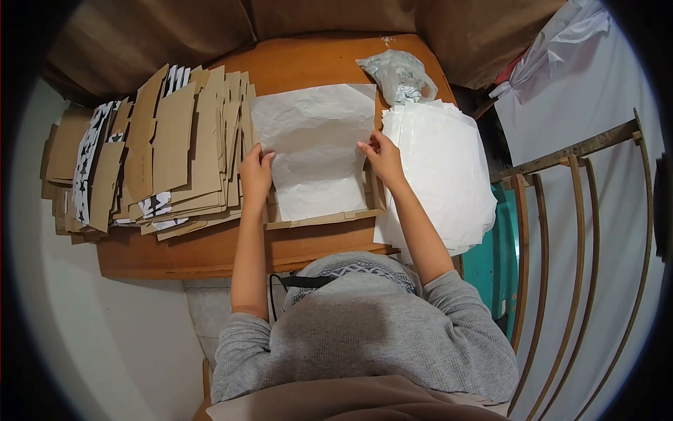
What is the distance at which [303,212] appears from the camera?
51.6cm

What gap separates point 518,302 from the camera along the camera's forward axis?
0.49 m

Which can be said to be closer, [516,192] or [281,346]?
[281,346]

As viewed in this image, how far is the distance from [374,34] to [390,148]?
565mm

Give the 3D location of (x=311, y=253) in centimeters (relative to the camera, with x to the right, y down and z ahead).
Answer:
(-7.6, 11.5, 53.4)

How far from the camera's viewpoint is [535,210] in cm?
57.2

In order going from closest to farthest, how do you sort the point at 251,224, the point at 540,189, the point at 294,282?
the point at 251,224 < the point at 294,282 < the point at 540,189

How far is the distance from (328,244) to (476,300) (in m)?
0.37

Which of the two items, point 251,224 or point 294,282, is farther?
point 294,282

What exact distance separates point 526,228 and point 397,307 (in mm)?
591

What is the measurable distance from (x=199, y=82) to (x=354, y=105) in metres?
0.46

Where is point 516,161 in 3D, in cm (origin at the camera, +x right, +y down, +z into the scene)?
(71.7, -19.0, 65.5)

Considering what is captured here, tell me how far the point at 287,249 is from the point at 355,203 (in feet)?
0.67

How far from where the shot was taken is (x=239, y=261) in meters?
0.34

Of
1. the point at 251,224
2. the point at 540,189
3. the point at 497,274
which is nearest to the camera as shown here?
the point at 251,224

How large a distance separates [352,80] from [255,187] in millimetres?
449

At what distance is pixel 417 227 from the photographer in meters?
0.38

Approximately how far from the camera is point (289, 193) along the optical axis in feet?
1.68

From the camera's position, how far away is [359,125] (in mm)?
373

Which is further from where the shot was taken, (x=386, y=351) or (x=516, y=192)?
(x=516, y=192)

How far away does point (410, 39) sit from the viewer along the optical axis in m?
0.61

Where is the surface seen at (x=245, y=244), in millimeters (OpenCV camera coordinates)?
(-161, 60, 332)

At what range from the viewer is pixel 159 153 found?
0.36 metres
